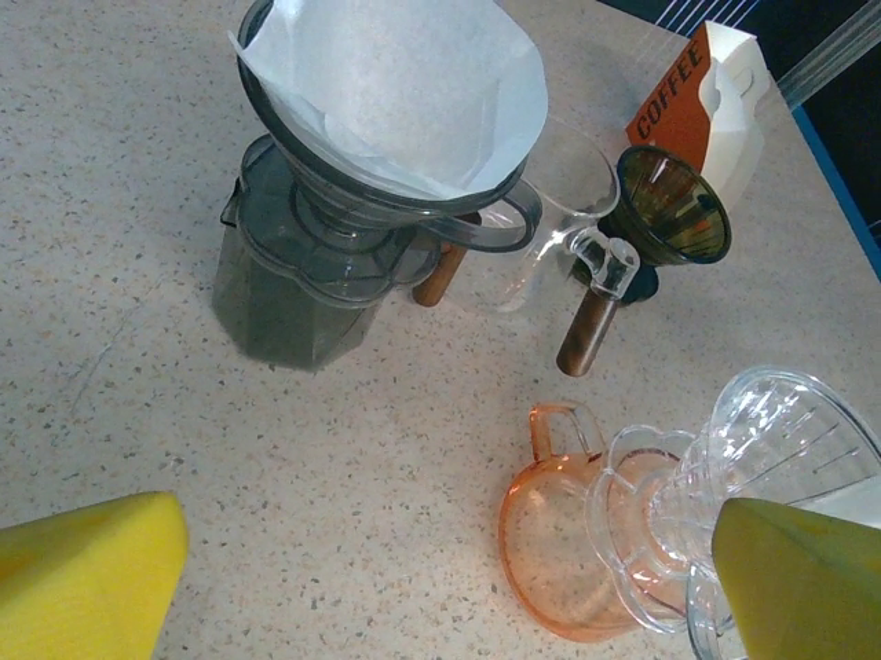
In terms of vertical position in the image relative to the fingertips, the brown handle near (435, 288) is further up.
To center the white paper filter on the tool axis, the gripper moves 1 cm left and 6 cm up.
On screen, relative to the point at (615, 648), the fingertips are higher.
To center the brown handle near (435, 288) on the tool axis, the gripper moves 1 cm left and 5 cm down.
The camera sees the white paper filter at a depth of 21 cm.
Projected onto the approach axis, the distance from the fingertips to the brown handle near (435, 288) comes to 23 cm.
